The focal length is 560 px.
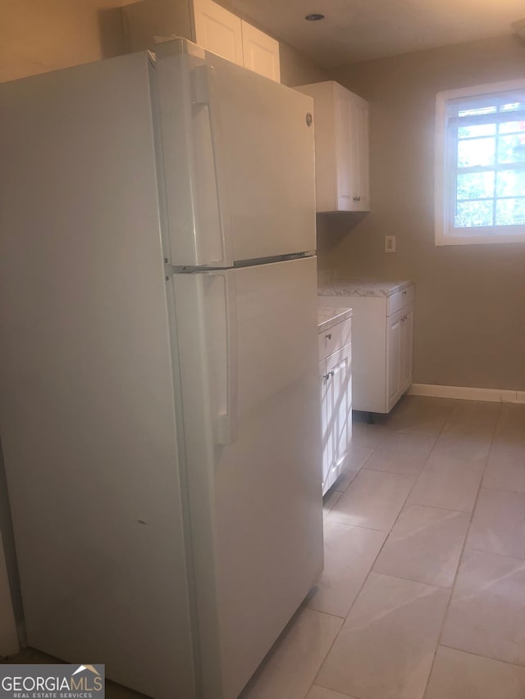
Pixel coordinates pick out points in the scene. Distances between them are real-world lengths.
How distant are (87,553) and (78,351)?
59cm

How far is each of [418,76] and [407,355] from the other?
190cm

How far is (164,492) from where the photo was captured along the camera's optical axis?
1.42m

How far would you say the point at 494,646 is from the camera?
1.76 meters

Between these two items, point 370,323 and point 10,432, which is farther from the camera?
point 370,323

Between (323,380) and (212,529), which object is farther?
(323,380)

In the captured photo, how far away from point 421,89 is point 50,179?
3175 millimetres

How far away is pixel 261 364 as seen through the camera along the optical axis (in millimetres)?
1525

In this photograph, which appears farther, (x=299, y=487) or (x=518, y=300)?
(x=518, y=300)

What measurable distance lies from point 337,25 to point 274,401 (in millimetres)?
2526

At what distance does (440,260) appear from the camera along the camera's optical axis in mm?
3953

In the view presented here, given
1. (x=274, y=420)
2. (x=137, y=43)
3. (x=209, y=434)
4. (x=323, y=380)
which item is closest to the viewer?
(x=209, y=434)

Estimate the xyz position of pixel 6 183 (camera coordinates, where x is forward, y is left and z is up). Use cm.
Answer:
(147, 68, 44)

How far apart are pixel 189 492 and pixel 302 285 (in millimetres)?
724

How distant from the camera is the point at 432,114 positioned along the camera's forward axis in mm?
3789

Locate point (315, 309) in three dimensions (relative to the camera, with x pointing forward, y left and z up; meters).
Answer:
(1.85, -0.18, 0.13)

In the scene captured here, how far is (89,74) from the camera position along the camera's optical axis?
128 cm

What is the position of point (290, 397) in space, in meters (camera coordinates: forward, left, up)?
(1.72, -0.09, -0.15)

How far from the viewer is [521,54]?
349cm

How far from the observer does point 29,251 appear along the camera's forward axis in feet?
4.84

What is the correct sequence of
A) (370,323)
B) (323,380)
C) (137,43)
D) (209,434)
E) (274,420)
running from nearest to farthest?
(209,434)
(274,420)
(137,43)
(323,380)
(370,323)

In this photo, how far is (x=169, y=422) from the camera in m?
1.38

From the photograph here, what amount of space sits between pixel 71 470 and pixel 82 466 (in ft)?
0.15
